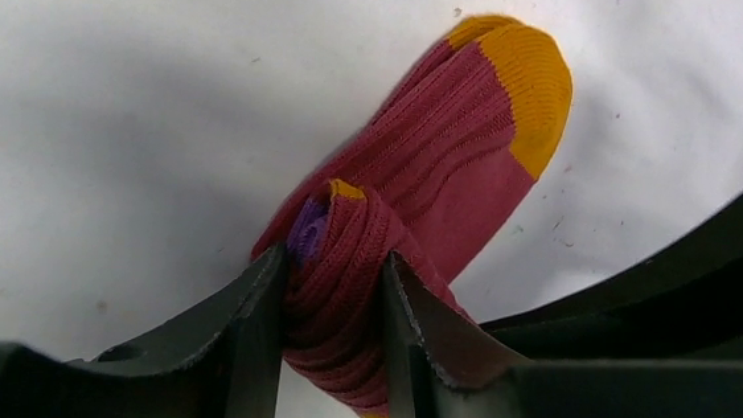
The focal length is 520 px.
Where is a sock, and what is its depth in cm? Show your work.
Location: (464, 135)
Opposite edges: (304, 373), (515, 20)
Span in the image = √((515 - 304)² + (373 - 20)²) = 411 px
Real span ≈ 13.6 cm
Distance from the camera = focal length · real span / span in the image = 520 · 13.6 / 411 = 17.2 cm
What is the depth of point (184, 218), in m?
0.143
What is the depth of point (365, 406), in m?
0.153
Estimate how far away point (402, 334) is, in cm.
9.0
